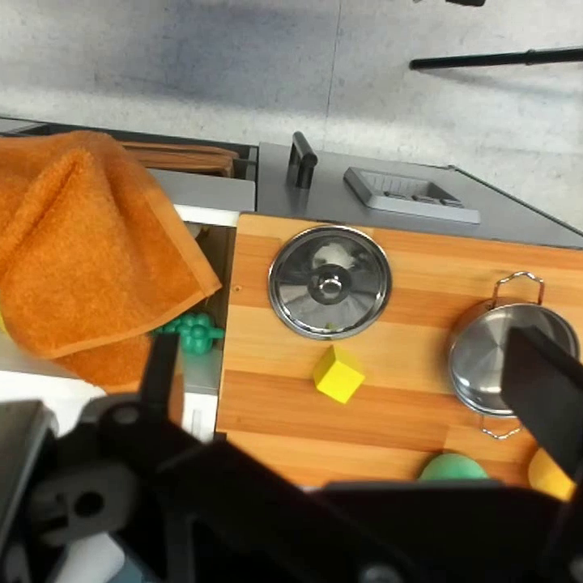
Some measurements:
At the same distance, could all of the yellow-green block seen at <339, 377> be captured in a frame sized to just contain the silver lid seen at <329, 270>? yes
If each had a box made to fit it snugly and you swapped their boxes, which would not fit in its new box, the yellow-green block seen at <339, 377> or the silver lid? the silver lid
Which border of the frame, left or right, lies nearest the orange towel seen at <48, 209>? left
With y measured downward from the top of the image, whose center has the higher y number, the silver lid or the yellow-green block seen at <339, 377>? the yellow-green block
